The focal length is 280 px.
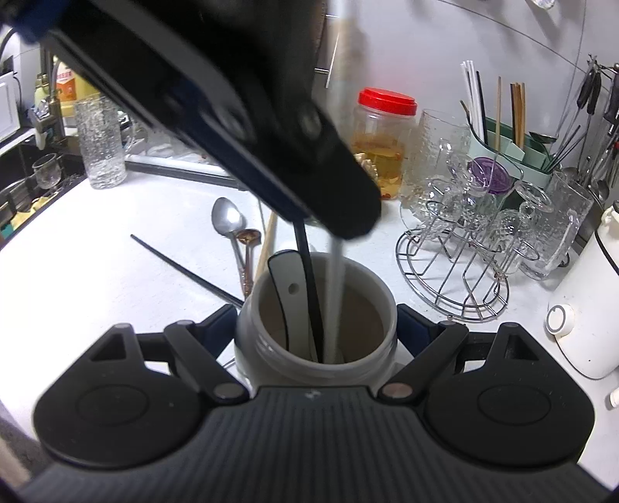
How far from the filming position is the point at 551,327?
251 mm

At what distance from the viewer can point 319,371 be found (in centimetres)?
8.5

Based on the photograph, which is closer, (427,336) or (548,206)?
(427,336)

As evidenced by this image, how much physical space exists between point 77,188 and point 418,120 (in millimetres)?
623

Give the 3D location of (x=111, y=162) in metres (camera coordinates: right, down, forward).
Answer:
(-0.342, -0.129, 0.384)

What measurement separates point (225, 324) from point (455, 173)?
0.29 meters

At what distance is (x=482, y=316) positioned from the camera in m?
0.28

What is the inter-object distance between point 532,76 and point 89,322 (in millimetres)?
731

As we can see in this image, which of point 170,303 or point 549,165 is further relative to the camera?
point 549,165

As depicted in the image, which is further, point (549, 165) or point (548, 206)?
point (549, 165)

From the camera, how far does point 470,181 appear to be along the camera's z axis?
11.24 inches

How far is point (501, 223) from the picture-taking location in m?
0.30

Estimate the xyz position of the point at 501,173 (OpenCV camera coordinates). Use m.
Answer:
(0.224, -0.077, 0.281)

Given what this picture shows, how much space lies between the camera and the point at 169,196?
15.55 inches

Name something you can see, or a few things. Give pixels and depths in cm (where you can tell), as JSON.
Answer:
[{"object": "black chopstick", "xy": [310, 294]}, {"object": "white jar", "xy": [248, 341], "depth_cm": 9.4}, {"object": "white chopstick", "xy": [335, 294]}]

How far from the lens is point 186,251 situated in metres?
0.31

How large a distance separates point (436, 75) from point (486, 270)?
0.33 metres

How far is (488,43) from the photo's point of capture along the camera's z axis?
0.33 meters
